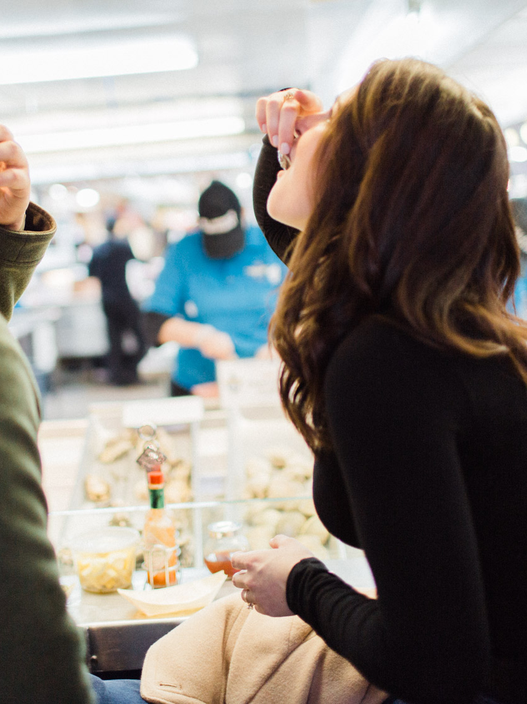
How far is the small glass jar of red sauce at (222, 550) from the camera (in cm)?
165.2
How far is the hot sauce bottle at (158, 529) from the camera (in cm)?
158.4
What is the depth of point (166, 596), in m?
1.472
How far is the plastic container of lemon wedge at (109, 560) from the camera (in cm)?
159.5
